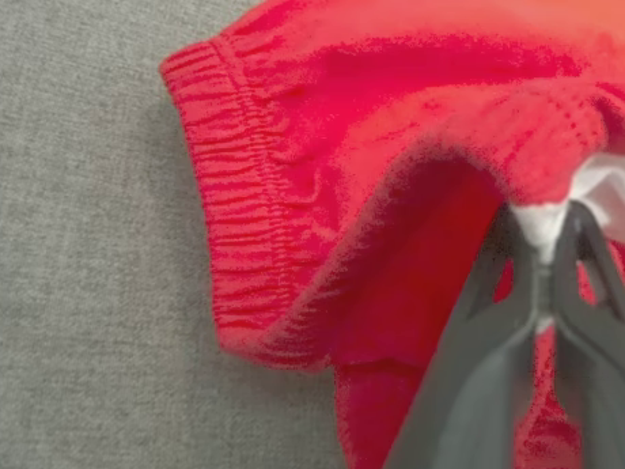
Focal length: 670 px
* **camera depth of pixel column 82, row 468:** 7 in
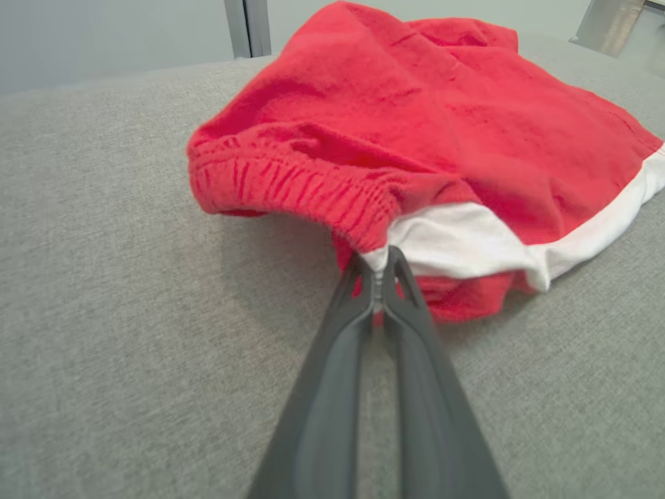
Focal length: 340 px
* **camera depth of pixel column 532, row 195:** 6 in
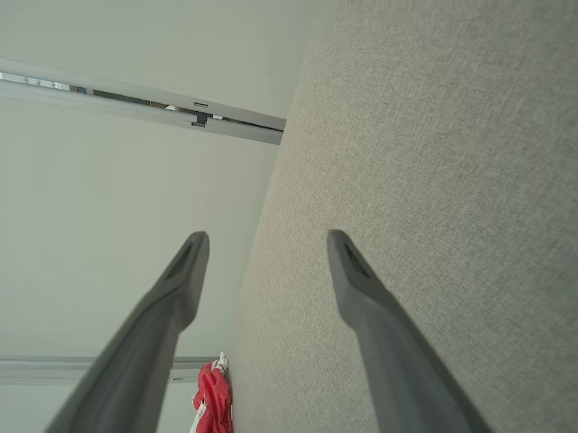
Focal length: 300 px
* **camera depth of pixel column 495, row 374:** 6 in
